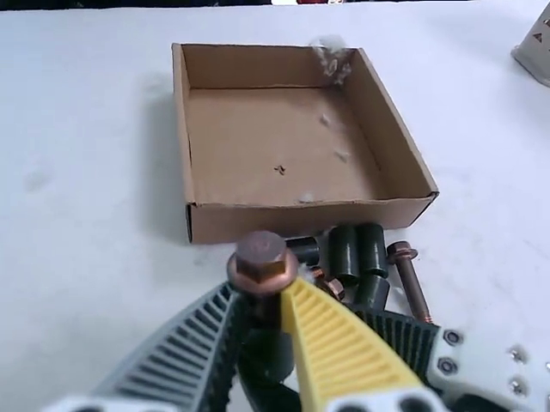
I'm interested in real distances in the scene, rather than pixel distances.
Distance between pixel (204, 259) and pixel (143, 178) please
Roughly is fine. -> 82 mm
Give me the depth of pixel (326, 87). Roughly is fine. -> 373 mm
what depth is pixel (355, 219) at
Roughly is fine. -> 264 mm
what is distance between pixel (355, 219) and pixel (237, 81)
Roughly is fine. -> 174 mm
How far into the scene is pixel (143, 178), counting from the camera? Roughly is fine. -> 289 mm
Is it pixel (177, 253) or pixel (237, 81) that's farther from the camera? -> pixel (237, 81)
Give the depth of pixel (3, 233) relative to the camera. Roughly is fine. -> 250 mm
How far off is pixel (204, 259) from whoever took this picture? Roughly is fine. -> 257 mm
